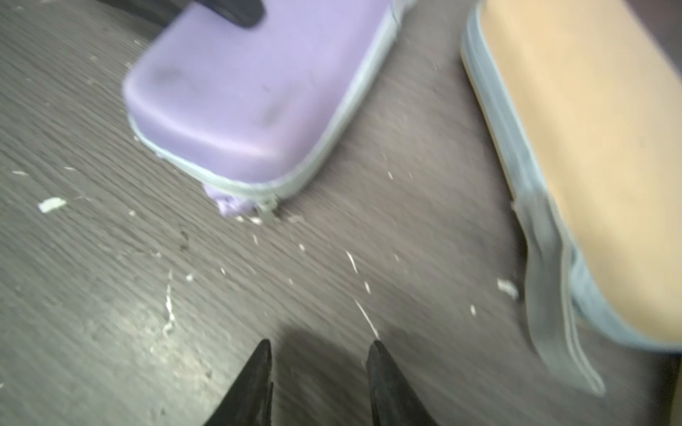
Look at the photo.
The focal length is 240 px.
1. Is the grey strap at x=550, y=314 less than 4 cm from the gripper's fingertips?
no
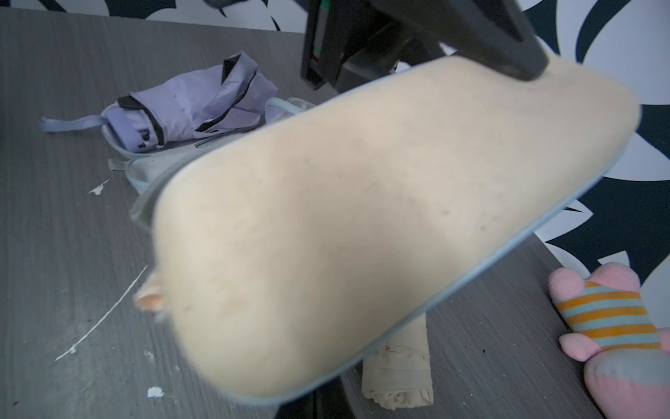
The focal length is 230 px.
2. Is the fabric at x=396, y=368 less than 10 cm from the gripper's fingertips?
no
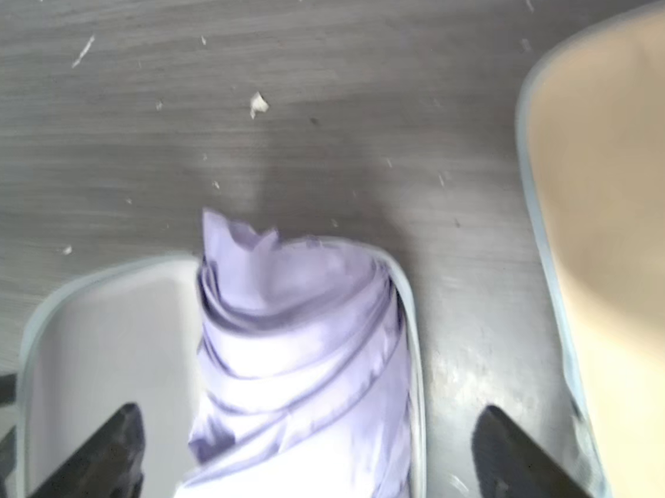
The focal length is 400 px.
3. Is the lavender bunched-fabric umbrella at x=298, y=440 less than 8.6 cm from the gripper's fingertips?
yes
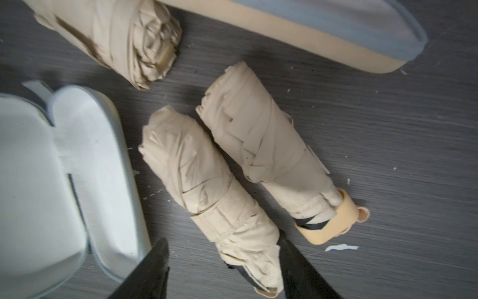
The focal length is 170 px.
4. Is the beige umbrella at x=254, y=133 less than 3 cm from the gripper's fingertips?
no
